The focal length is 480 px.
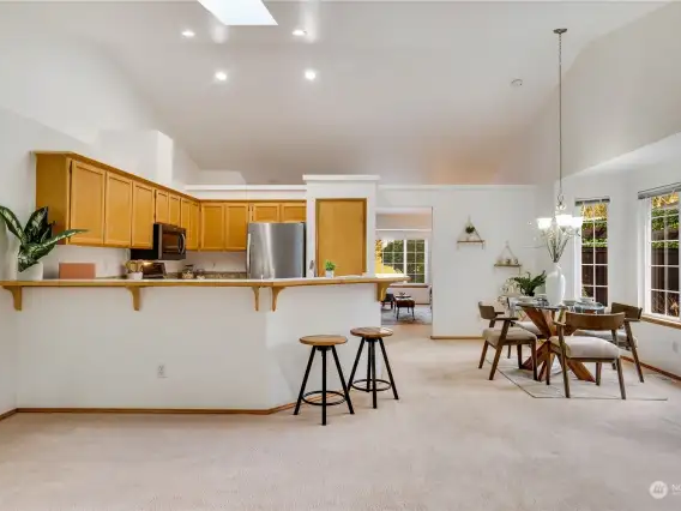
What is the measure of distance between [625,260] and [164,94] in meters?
6.38

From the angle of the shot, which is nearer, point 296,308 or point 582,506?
point 582,506

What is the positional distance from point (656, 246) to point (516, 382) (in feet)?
8.48

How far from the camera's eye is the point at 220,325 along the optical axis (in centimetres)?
379

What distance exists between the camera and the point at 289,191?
23.6 ft

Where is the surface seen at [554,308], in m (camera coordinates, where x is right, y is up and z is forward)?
(2.07, -0.51, 4.54)

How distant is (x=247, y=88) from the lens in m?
6.32

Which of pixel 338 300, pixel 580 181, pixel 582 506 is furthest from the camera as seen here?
pixel 580 181

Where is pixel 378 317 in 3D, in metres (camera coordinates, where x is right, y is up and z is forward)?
(0.38, -0.61, 4.72)

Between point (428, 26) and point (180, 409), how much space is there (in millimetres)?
4608

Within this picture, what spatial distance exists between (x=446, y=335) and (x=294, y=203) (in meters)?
3.08

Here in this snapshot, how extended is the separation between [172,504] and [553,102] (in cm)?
651

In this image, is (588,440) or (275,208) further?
(275,208)

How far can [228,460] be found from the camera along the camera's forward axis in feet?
9.56

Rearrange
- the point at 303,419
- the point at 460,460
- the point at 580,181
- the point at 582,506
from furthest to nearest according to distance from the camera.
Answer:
the point at 580,181
the point at 303,419
the point at 460,460
the point at 582,506

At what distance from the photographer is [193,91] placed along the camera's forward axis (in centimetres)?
637

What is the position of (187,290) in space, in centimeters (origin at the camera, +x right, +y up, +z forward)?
(-120, -28, 380)

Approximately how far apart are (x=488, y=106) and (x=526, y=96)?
0.52m

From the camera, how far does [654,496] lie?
2.45 m

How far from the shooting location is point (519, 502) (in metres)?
2.40

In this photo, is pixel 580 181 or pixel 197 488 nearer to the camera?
pixel 197 488

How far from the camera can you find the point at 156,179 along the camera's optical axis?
5603 mm

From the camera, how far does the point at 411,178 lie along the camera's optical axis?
8200 mm
